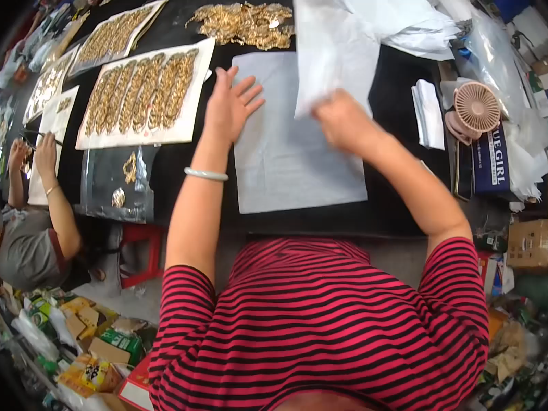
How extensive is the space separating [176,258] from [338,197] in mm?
308

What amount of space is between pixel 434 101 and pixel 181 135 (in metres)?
0.583

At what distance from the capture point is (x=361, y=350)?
0.496 ft

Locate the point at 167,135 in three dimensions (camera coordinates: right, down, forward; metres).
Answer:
(-0.225, -0.144, 0.382)

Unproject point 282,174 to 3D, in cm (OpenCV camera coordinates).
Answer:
(1.5, -5.8, 38.9)

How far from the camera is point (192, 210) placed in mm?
302

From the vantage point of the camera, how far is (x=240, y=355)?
0.558ft

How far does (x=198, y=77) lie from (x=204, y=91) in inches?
1.75

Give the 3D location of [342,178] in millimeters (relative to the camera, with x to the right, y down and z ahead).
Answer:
(131, -52, 389)

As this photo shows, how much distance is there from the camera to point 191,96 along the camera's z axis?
0.376 meters

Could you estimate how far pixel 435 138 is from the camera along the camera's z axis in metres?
0.374

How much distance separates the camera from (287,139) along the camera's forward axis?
0.390 m

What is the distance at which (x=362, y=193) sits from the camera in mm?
393

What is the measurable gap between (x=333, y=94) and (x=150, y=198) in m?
0.385

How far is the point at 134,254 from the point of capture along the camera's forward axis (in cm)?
104.4

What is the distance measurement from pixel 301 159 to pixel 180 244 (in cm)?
26.2

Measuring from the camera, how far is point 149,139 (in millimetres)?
385

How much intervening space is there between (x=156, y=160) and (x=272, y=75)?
0.307 metres
